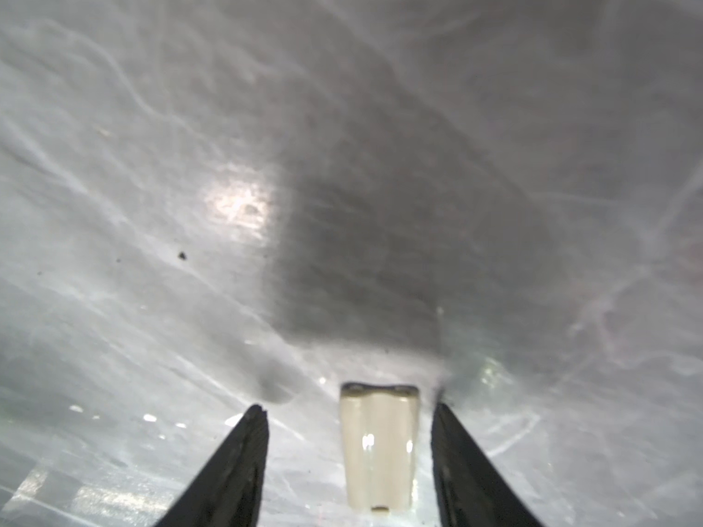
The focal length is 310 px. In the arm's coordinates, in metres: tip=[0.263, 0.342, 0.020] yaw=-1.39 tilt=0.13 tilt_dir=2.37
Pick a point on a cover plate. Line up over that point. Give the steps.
Cover plate: pixel (379, 447)
Spot straight below the gripper: (344, 413)
Offset right in the picture ≈ 0.012 m
Offset up in the picture ≈ -0.014 m
Picture right, in the arm's axes = (cos(yaw), sin(yaw)) = (cos(-1.39), sin(-1.39)) = (0.180, -0.984)
Picture up, in the arm's axes = (-sin(yaw), cos(yaw)) = (0.984, 0.180)
Move = offset right × picture right + offset up × picture up = 0.012 × (0.180, -0.984) + (-0.014) × (0.984, 0.180) = (-0.012, -0.014) m
Target = tip + move = (0.263, 0.342) + (-0.012, -0.014) = (0.251, 0.328) m
Distance to move = √((-0.012)² + (-0.014)²) = 0.018 m
Already lined up (within 0.02 m)? 0.018 < 0.02, so yes
